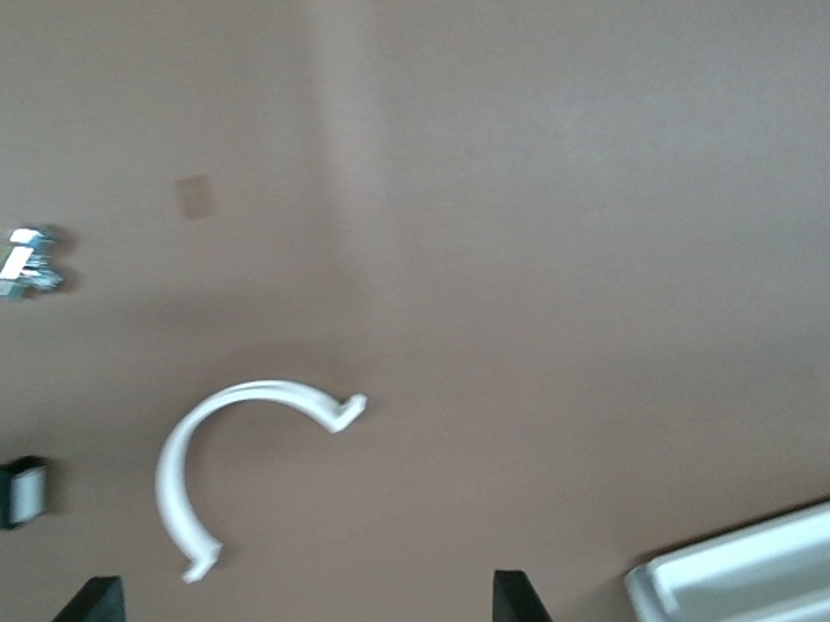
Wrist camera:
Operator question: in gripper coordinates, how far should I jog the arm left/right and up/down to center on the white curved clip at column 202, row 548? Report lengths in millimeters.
109 millimeters left; 125 millimeters down.
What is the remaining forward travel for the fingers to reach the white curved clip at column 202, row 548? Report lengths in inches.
12.7 inches.
